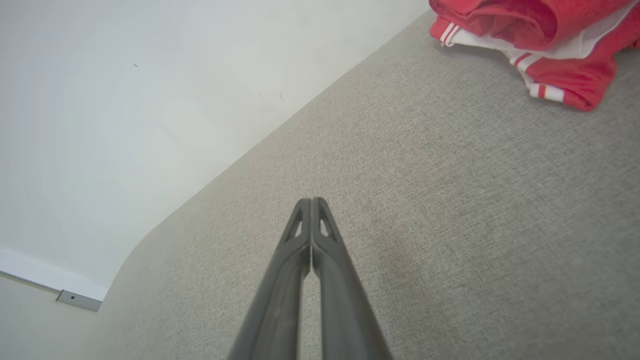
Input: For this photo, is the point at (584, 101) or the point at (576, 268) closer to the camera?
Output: The closer one is the point at (576, 268).
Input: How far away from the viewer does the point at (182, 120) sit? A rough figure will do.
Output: The depth is 575 millimetres.
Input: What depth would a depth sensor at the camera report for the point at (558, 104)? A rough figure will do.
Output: It's about 141 millimetres away.
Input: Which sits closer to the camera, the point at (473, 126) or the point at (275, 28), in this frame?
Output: The point at (473, 126) is closer to the camera.
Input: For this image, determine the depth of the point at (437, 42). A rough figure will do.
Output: The point at (437, 42) sits about 257 millimetres away.
